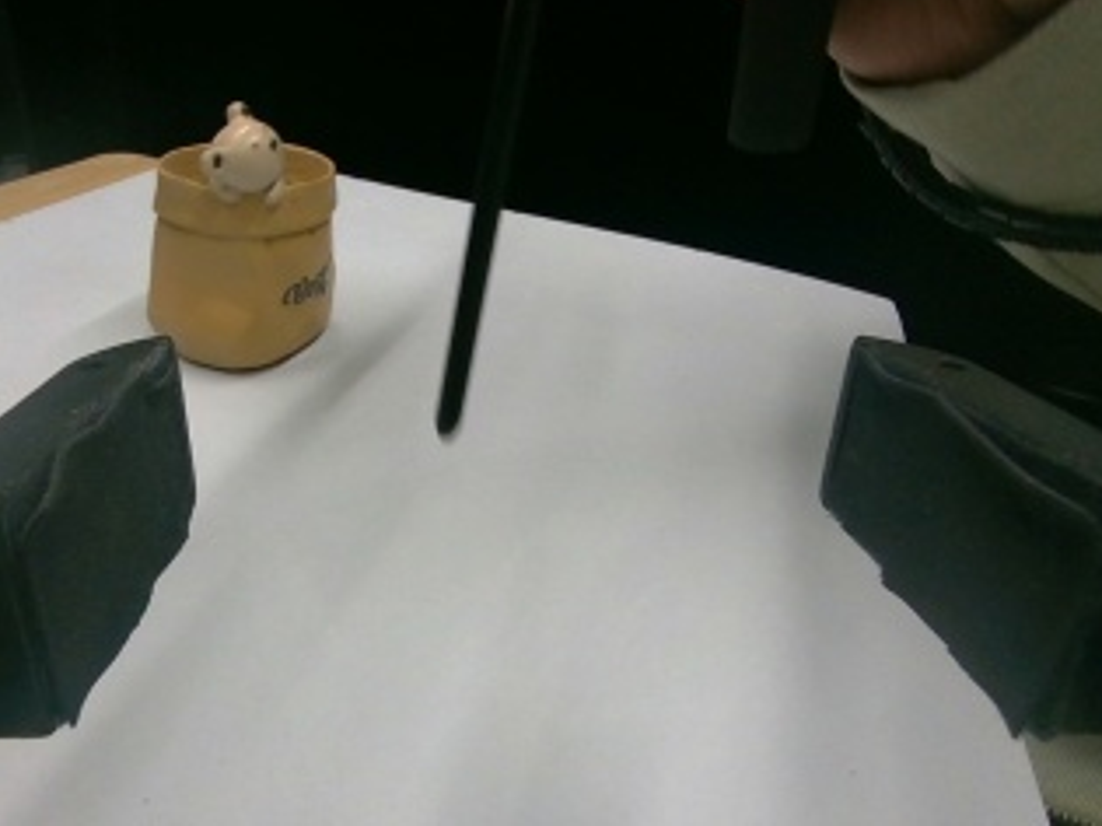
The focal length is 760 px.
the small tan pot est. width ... 7.1 cm
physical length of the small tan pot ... 10.2 cm
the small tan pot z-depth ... 30.2 cm
